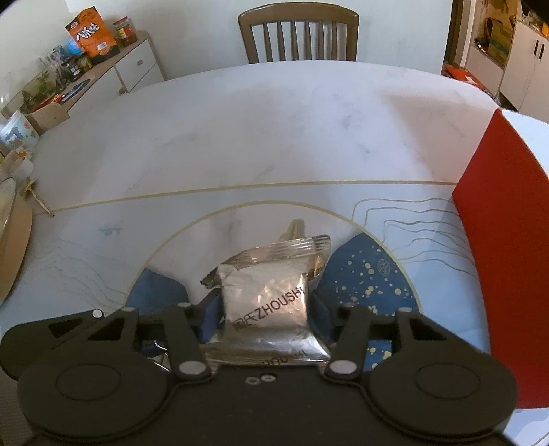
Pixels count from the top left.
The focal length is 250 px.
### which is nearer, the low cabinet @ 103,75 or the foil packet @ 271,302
the foil packet

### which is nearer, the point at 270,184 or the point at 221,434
the point at 221,434

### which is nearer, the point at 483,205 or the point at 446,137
the point at 483,205

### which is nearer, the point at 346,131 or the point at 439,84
the point at 346,131

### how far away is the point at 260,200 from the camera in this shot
about 23.1 centimeters

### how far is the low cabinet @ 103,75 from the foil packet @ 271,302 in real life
about 87.9 centimeters

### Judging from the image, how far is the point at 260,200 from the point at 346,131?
about 13.3 centimeters

